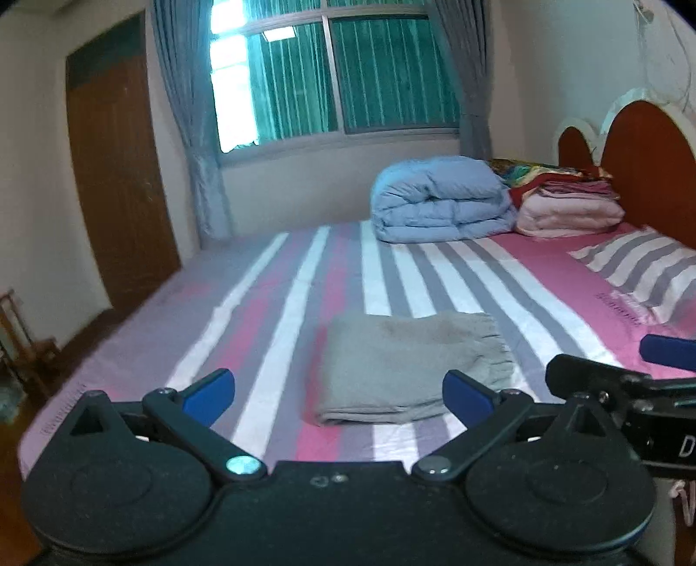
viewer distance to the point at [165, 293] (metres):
1.09
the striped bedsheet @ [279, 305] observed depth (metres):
0.88
